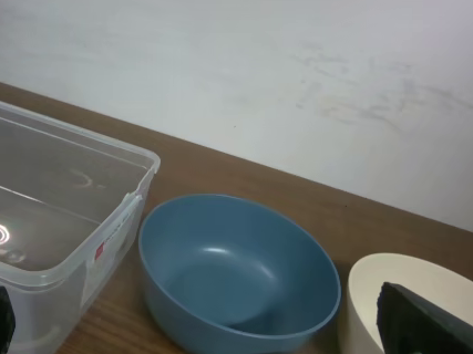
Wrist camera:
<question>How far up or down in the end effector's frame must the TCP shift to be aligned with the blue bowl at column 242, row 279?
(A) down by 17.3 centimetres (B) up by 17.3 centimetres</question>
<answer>A</answer>
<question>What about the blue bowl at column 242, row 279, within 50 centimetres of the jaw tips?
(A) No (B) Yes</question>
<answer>B</answer>
